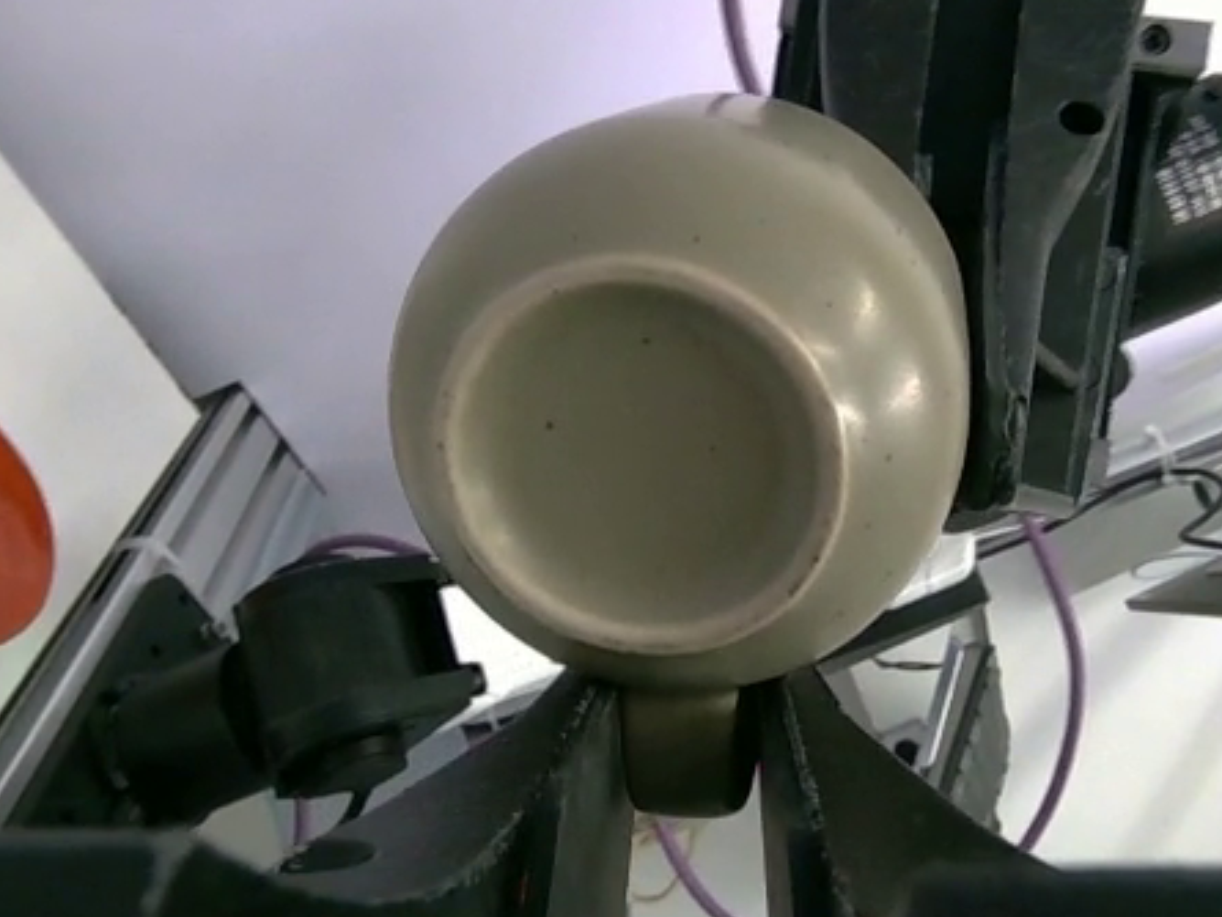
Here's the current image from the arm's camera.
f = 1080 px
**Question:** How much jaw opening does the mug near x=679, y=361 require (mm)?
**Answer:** 58 mm, roughly.

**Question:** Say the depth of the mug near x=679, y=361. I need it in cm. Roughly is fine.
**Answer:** 10 cm.

